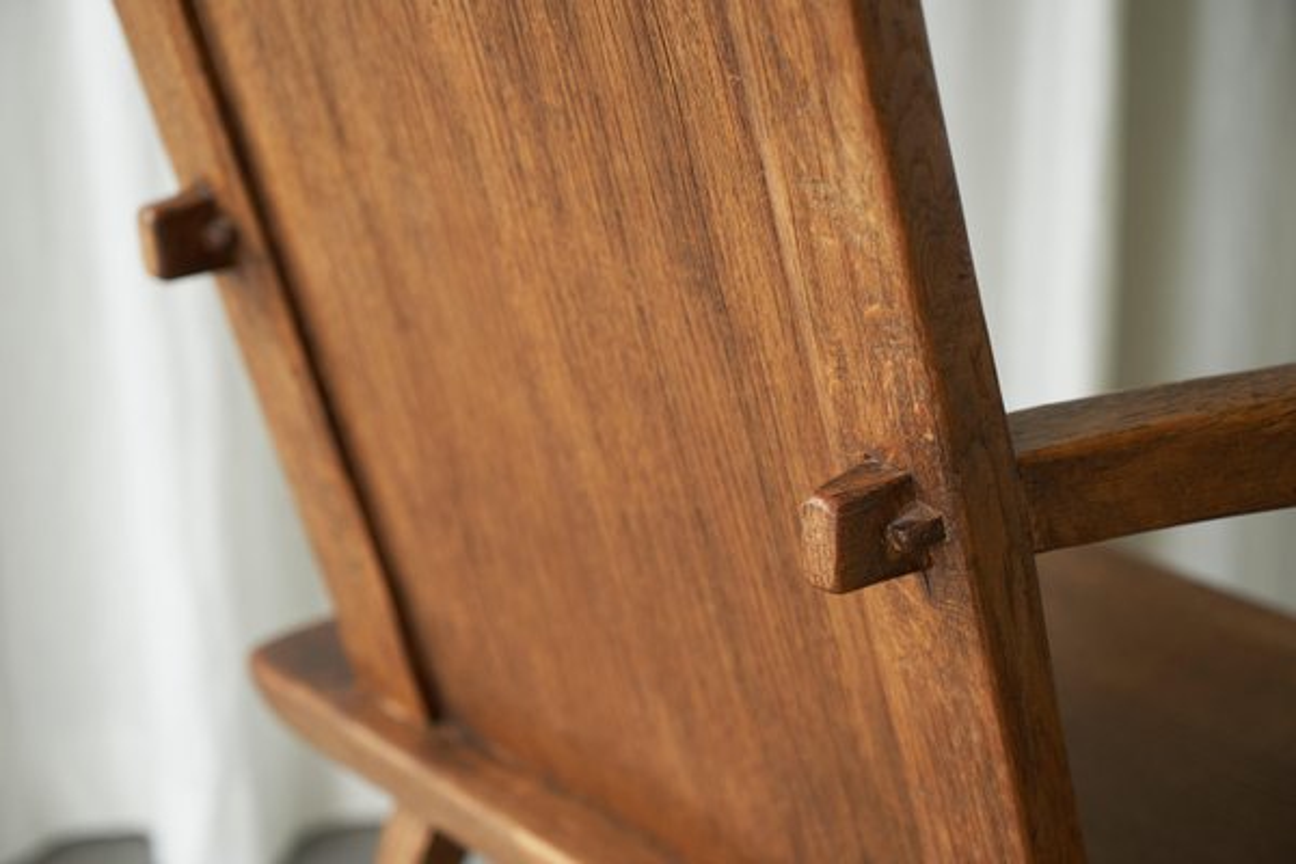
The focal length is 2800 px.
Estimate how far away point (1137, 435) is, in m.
0.946
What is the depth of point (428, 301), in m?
1.149
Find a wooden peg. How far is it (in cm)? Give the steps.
Position in the image: (867, 528)
Opposite edges: (804, 556), (925, 504)
Size in the image = √((925 - 804)² + (556 - 504)²) = 132 px
Real size ≈ 4.2 cm
Depth = focal length × real size / size in the image = 2800 × 4.2 / 132 = 89.1 cm
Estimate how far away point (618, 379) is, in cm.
105.1
